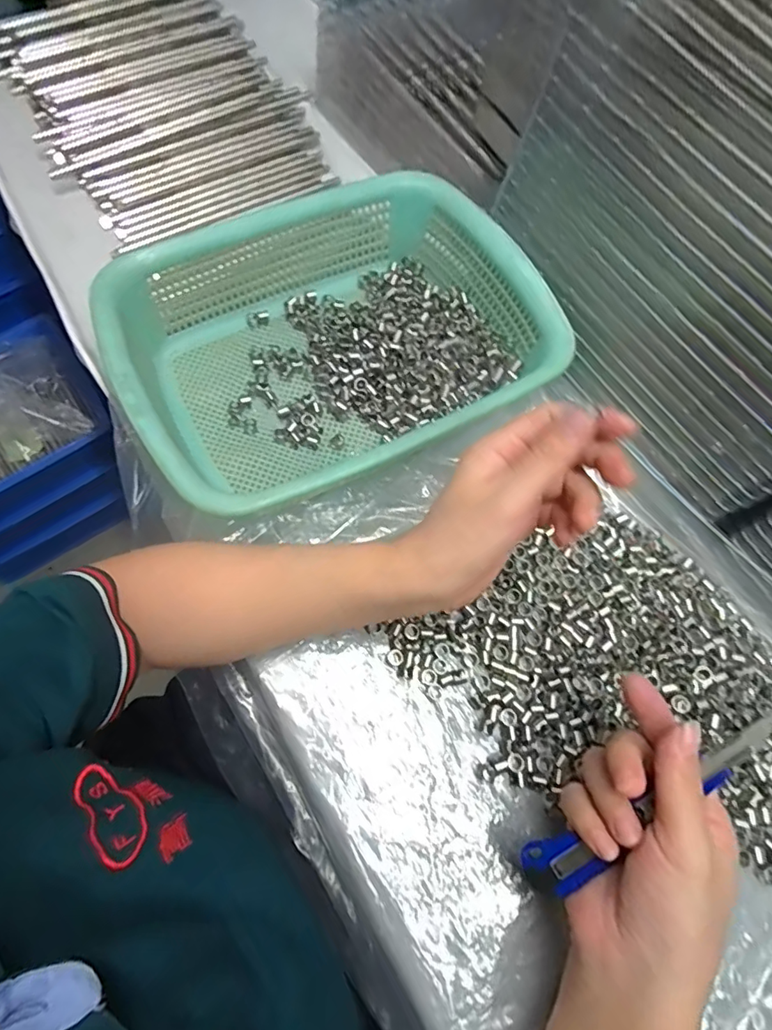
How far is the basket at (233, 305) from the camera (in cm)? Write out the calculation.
Edges: (120, 407), (534, 264)
Physical size ~ 32.6 cm
Size in the image = sqrt((534 - 120)**2 + (407 - 264)**2) = 438 px
Focal length ~ 510 px
Distance = focal length * physical size / size in the image = 510 * 32.6 / 438 = 38.0 cm
